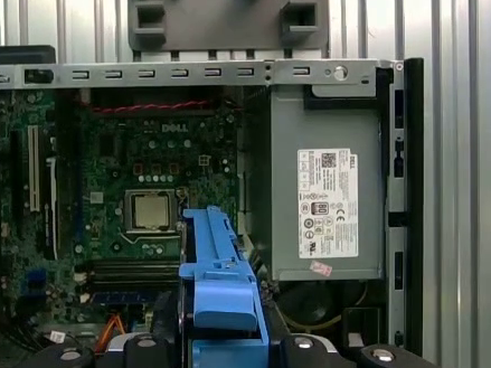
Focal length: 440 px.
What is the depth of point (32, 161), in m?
0.436
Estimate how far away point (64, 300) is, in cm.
45.2
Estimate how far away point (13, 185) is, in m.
0.446
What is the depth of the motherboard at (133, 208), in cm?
44.9
